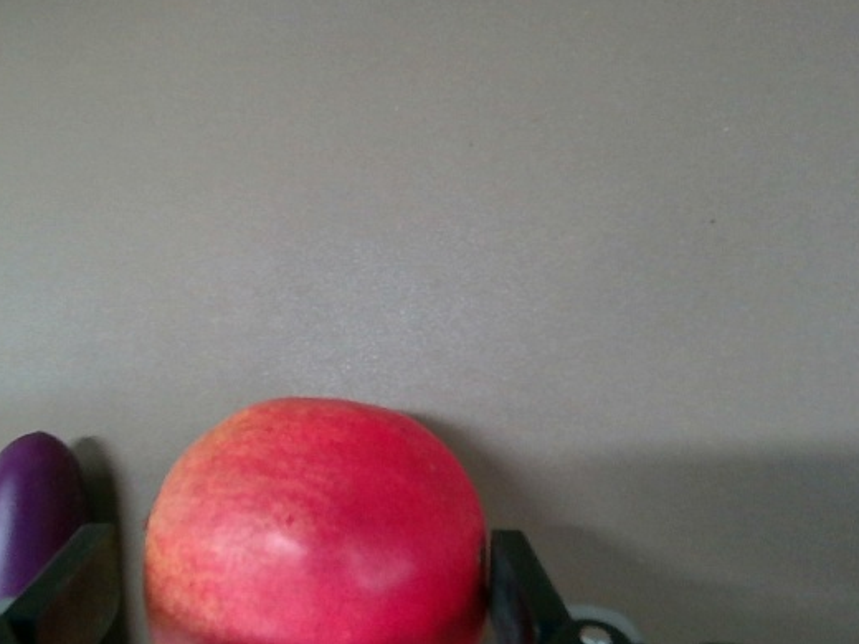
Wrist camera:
fingertip-to-fruit seen at (316, 549) distance: 43 mm.
